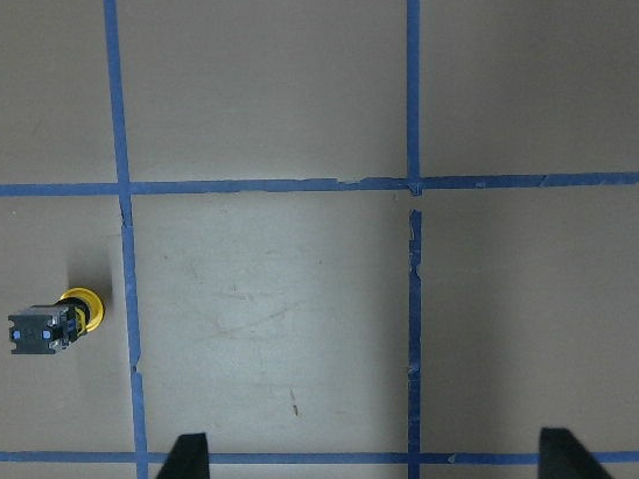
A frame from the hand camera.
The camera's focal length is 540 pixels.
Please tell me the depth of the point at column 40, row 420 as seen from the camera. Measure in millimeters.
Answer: 481 millimeters
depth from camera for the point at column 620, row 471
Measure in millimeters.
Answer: 461 millimeters
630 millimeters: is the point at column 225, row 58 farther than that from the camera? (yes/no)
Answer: No
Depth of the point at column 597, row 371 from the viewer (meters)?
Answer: 0.451 meters
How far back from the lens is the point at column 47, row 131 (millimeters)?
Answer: 449 millimeters
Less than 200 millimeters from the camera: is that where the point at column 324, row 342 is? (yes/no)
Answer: No
